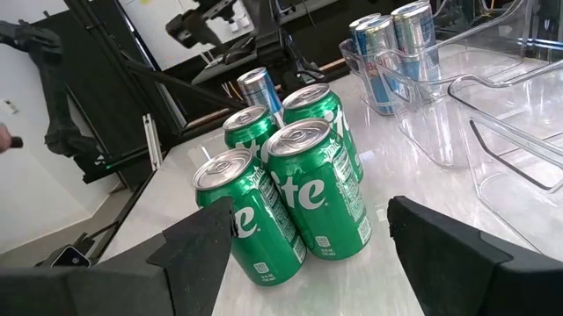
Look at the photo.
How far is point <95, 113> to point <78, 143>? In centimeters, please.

Estimated: 210.3 cm.

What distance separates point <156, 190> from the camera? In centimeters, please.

I'd say 58.7 cm.

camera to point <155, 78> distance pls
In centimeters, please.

Estimated at 71.6 cm.

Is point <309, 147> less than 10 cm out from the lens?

No.

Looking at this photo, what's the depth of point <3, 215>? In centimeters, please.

Estimated at 259.9 cm.

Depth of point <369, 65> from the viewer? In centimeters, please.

Roughly 43.6 cm from the viewpoint.

